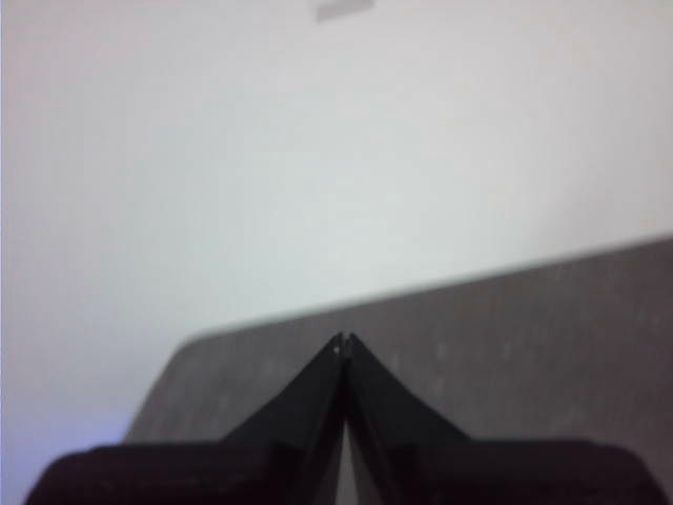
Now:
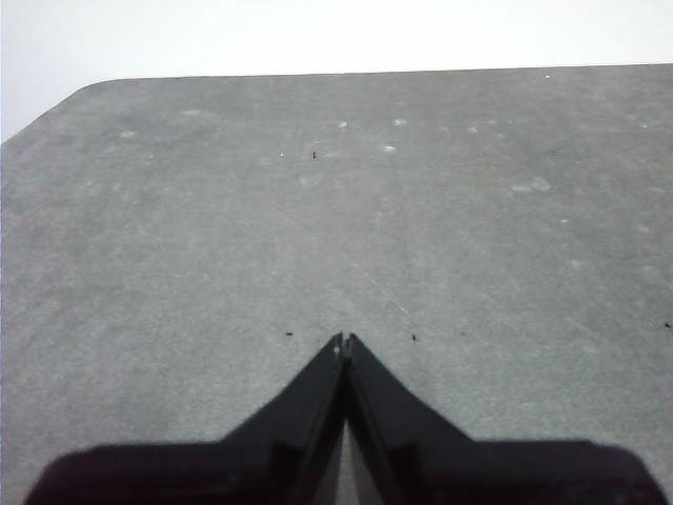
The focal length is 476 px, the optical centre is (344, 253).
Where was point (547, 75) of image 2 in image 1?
[548, 277]
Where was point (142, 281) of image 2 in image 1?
out of view
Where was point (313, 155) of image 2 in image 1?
hidden
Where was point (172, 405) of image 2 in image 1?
out of view
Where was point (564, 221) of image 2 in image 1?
hidden
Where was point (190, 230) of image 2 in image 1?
out of view
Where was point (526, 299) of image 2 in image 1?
out of view
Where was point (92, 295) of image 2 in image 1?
out of view
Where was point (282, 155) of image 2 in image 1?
hidden
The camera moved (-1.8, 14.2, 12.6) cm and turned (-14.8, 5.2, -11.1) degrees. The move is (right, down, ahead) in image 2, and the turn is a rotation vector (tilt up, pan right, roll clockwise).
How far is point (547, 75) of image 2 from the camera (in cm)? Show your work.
Same point in image 1: (548, 277)
Lens distortion: small
Corrected for the turn = (548, 277) rotated by (14.8, -5.2, 11.1) degrees = (504, 189)
Disparity in y = 189 - 75 = 114 px
Pixels from centre = 189 - 253 = -64 px
Depth = (focal length * move down - pixels from centre * move ahead) / disparity = (476 * 14.2 - (-64) * 12.6) / 114 = (6759.2 - (-806.4)) / 114 = 7565.6 / 114 = 66.4 cm
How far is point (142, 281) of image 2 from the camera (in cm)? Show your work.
Same point in image 1: out of view, so can't triangulate
Estimated depth ≈ 32.6 cm
